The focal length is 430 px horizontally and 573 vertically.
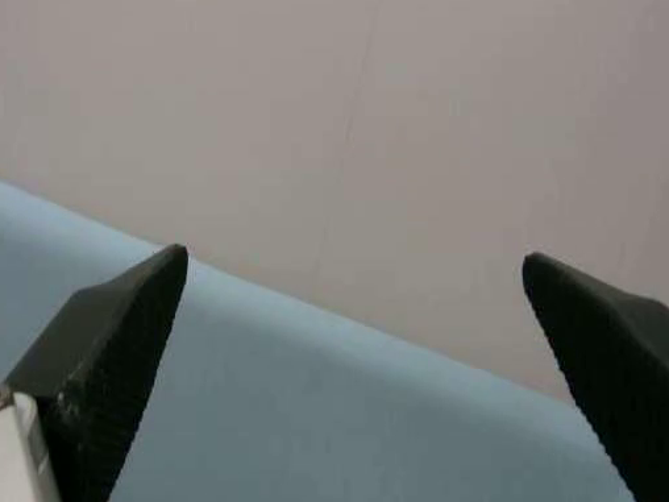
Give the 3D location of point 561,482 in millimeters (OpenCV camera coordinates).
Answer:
(186, 143, 350)

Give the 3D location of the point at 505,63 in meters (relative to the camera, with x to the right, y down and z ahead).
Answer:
(0.186, -0.153, 0.474)

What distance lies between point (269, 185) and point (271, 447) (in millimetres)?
211

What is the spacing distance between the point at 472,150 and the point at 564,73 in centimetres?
11.9

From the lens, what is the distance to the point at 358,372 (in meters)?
0.35

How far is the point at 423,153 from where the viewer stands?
473 millimetres

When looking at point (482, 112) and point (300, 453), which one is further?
point (482, 112)

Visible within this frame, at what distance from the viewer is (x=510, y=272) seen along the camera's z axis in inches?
18.97

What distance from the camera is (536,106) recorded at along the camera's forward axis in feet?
1.56

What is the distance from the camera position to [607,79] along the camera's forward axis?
48.0 centimetres

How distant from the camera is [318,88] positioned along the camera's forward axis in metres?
0.47

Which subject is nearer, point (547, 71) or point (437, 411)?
point (437, 411)

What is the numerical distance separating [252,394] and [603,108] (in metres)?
0.44

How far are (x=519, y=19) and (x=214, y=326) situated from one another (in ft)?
1.32

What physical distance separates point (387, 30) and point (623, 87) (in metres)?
0.27

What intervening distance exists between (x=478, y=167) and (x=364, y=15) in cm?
17.6

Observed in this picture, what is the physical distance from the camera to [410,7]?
467 millimetres

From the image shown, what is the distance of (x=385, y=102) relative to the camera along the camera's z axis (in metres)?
0.47

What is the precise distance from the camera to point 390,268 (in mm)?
475

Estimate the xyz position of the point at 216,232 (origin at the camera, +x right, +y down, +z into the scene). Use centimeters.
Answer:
(-13.0, -1.5, 46.7)
